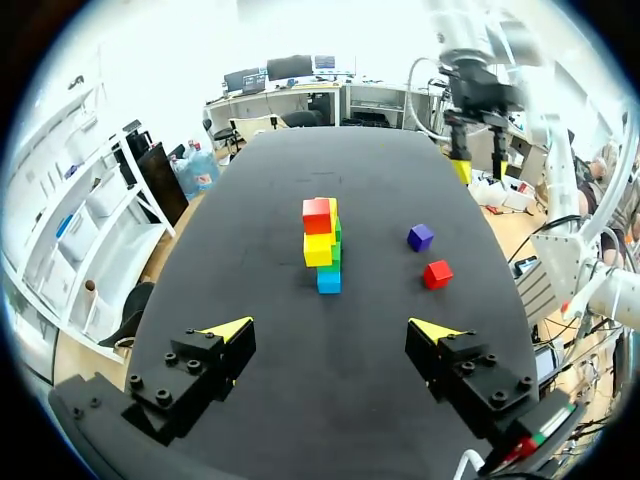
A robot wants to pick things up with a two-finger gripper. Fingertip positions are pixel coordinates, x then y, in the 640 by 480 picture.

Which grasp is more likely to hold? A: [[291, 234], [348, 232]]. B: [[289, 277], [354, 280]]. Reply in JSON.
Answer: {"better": "A", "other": "misses"}

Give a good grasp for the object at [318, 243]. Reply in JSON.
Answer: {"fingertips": [[297, 231], [342, 231]]}

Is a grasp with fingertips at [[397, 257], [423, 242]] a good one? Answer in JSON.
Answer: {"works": false, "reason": "finger_hits_object"}

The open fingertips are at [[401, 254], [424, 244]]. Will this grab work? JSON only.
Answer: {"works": false, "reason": "finger_hits_object"}

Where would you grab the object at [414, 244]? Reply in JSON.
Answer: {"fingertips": [[406, 231], [431, 251]]}

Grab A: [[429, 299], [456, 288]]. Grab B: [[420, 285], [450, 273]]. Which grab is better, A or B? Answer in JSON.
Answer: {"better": "B", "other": "misses"}

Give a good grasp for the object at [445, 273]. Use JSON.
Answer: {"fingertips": [[430, 259], [447, 296]]}

